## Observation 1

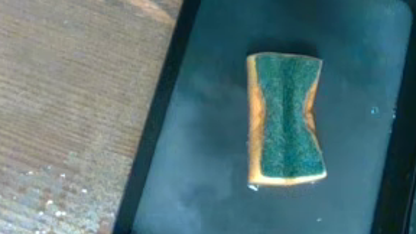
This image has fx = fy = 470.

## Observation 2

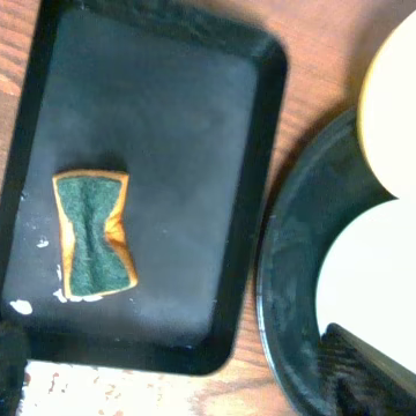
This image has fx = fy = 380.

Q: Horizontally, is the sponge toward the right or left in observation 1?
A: right
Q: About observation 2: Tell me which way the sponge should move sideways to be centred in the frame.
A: right
